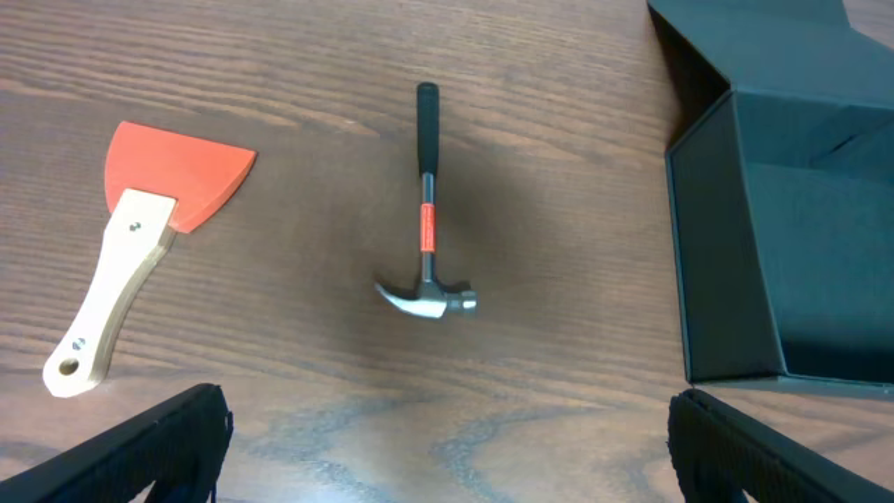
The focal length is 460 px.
Input: Ignoring left-right and up-down, how far ahead of the fingers along the tool axis is the orange scraper?
[A] 44 centimetres
[B] 23 centimetres
Output: B
Input: Ignoring left-right and up-down, how far ahead of the fingers along the tool axis is the hammer handle at pixel (x=426, y=91)?
[A] 21 centimetres
[B] 42 centimetres
[C] 15 centimetres
[D] 30 centimetres
Output: D
Input: If the gripper were to line up with the orange scraper, would it shift left or right?
[A] right
[B] left
Output: B
Input: Shift the hand to face the hammer handle at pixel (x=426, y=91): how much over and up or down?
[A] 2 centimetres to the left, 3 centimetres down
[B] 2 centimetres to the left, 3 centimetres up
Output: B
